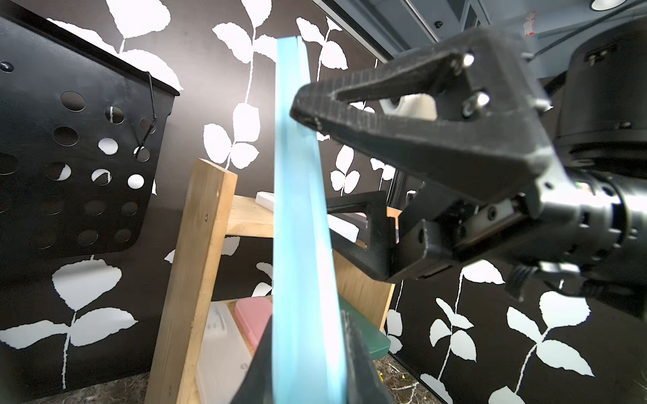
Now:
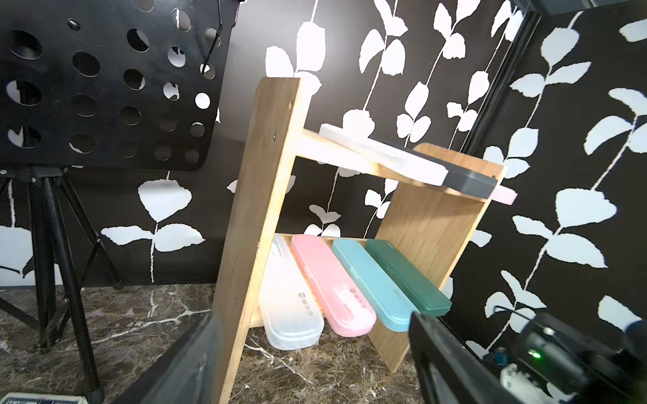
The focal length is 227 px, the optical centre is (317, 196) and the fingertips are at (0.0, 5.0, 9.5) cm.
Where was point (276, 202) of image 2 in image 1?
[209, 279]
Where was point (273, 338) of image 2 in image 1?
out of view
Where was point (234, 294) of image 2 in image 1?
[168, 382]
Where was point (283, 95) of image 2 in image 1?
[213, 182]
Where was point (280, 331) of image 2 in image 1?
out of view
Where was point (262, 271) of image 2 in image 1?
[197, 350]
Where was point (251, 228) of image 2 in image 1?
[186, 306]
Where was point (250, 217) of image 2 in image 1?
[185, 295]
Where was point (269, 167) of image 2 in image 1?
[202, 246]
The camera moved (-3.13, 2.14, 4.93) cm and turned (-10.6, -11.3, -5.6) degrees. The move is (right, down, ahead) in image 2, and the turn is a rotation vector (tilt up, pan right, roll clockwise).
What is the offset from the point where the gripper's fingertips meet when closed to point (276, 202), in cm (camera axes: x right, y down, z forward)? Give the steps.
Match in image 1: (209, 279)
Lens distortion: small, but non-square pixels can throw off triangulation
Depth by eye ~ 23.3 cm
Right of the camera = (x - centre x) * depth / focal length = (276 - 317) * 23.3 / 227 = -4.2 cm
Down from the camera = (y - centre y) * depth / focal length = (202 - 196) * 23.3 / 227 = 0.6 cm
Offset = (right, down, depth) - fingertips = (-4.2, 0.6, 23.3) - (0.0, 5.0, 9.5) = (-4.2, -4.4, 13.8) cm
If I closed now, would that point be between the fingertips? no
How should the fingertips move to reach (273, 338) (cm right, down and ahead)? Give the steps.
Match in image 1: out of view, so can't triangulate
Depth by eye ~ 25.9 cm
Right of the camera ~ -5.1 cm
Down from the camera ~ 15.3 cm
Offset = (right, down, depth) - fingertips = (-5.1, 15.3, 25.9) - (0.0, 5.0, 9.5) = (-5.1, 10.3, 16.4) cm
If I closed now, would that point be between the fingertips? no
